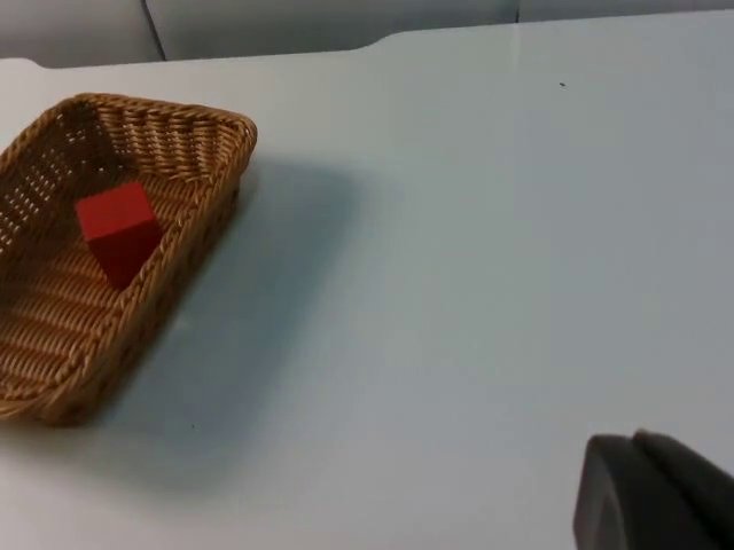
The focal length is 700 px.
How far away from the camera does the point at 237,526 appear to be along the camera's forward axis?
405mm

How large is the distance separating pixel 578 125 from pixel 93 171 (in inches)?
16.85

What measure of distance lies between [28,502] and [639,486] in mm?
420

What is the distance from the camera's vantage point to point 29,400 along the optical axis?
1.337 feet

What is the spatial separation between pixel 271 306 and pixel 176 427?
0.111m

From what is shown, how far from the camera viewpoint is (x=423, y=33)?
73.8 cm

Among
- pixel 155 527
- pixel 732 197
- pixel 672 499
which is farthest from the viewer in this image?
pixel 732 197

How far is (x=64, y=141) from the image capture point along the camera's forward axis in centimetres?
60.4

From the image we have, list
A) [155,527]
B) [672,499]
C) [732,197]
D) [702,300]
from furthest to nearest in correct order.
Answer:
[732,197]
[702,300]
[155,527]
[672,499]

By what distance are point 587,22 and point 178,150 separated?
43.6 cm

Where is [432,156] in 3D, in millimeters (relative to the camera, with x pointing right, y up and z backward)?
(58, 120, -606)

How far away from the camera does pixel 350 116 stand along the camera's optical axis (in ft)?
2.150

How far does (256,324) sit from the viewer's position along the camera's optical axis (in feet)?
1.641

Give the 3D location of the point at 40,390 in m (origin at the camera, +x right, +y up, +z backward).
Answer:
(-0.190, -0.056, -0.413)

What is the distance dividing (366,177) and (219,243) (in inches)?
5.40

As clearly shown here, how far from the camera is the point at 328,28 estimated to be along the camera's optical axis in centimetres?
77.9

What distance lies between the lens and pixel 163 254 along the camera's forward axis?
476 millimetres

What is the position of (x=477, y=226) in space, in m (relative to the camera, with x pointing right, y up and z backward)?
(0.087, 0.054, -0.546)

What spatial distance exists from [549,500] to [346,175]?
32.1cm

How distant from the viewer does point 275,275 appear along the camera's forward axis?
0.531 m

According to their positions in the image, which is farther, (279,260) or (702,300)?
(279,260)

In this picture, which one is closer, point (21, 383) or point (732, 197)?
point (21, 383)

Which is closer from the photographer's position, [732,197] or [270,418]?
[270,418]
